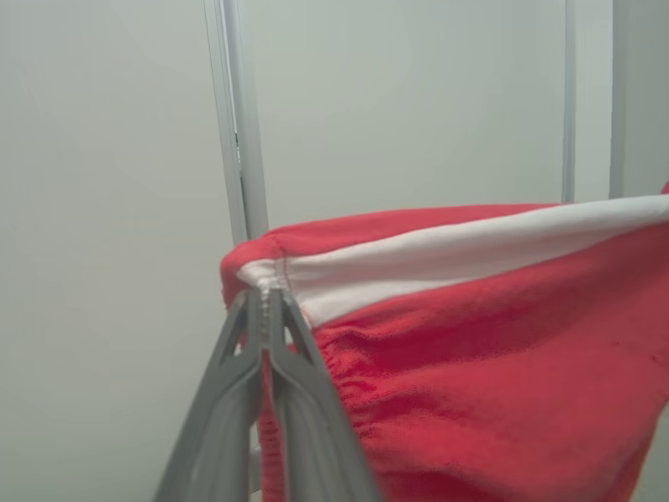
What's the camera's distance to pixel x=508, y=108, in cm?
106.2

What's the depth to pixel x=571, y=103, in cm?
118.5

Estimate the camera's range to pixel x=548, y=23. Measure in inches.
44.0

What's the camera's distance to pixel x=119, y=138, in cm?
56.7

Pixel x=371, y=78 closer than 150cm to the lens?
Yes

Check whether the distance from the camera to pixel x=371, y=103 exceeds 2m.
No

